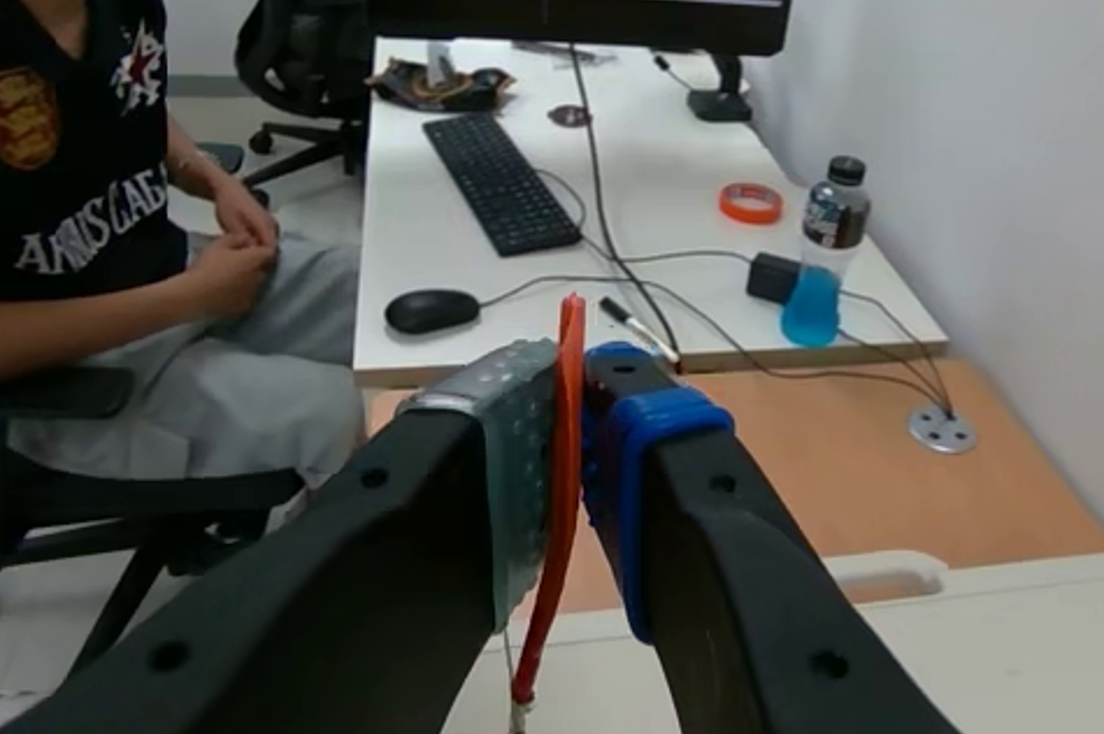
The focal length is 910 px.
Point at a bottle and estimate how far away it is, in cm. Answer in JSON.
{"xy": [840, 210], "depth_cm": 96.3}
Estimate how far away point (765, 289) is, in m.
1.118
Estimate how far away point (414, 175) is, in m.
1.305
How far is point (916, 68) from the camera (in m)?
1.146
